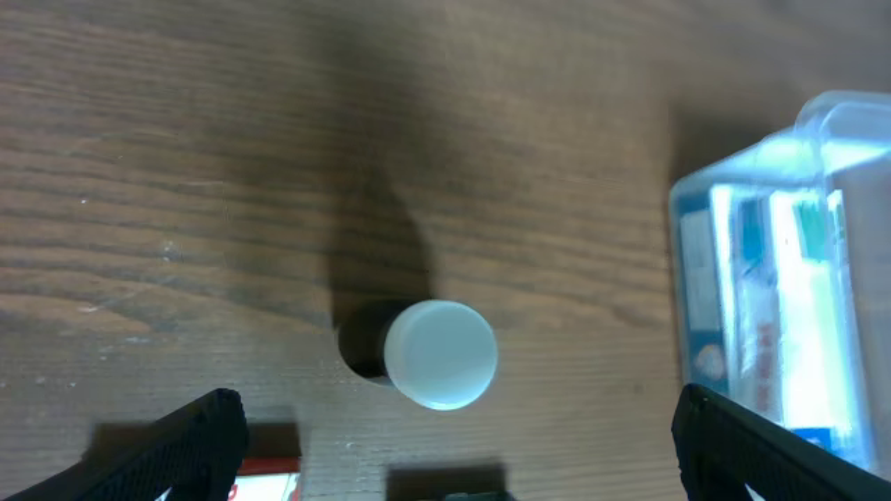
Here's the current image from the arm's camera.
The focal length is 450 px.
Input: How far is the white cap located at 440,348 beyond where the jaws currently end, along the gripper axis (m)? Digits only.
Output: 0.03
